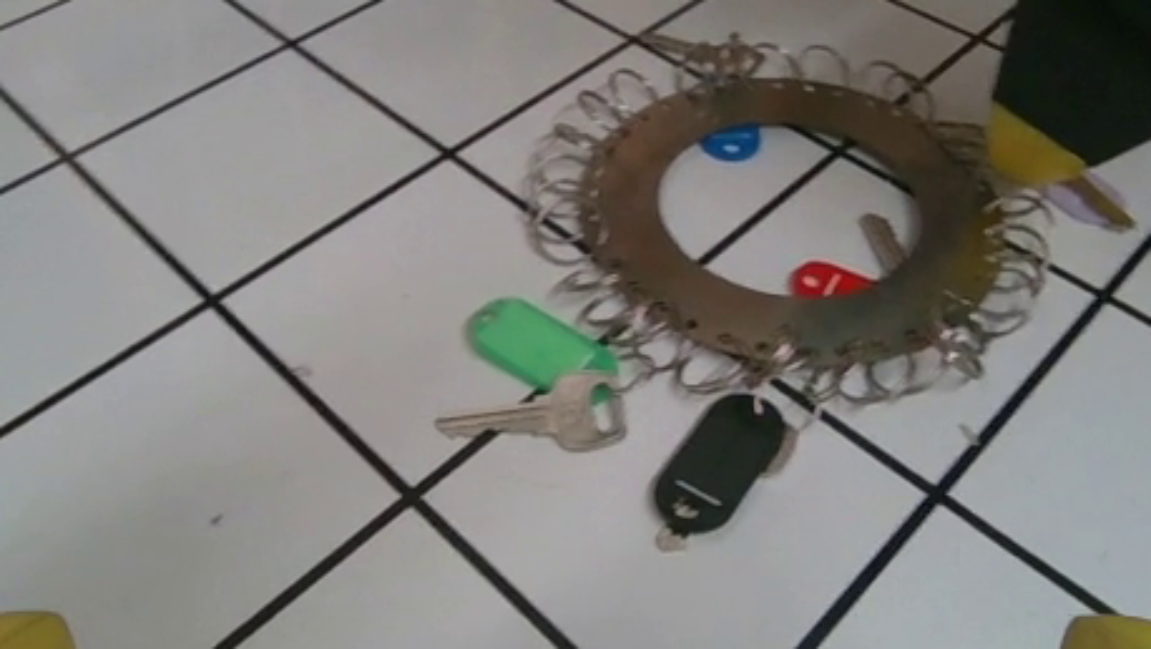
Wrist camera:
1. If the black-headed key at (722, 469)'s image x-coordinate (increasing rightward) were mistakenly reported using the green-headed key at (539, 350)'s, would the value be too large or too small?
too small
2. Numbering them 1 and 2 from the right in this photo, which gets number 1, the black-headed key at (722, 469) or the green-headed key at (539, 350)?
the black-headed key
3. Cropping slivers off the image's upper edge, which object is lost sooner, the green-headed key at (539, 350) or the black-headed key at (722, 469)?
the green-headed key
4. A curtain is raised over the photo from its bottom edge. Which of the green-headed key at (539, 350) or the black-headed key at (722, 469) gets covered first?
the black-headed key
